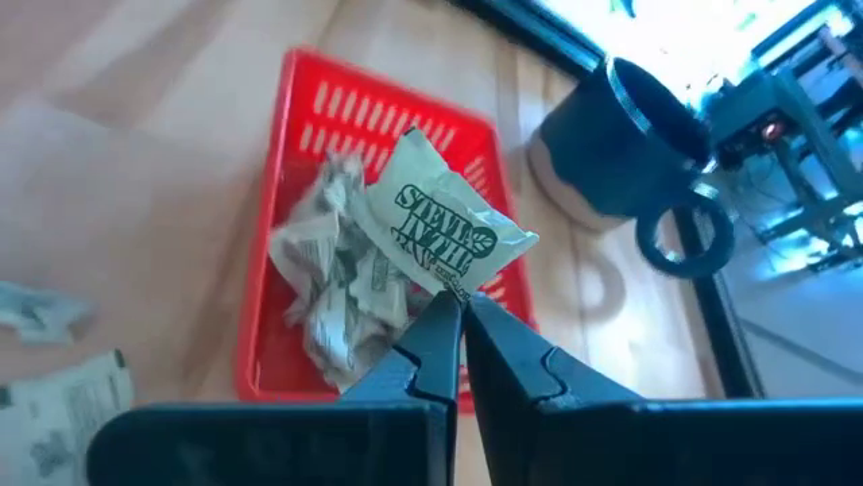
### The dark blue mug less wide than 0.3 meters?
yes

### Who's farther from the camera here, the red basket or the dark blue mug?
dark blue mug

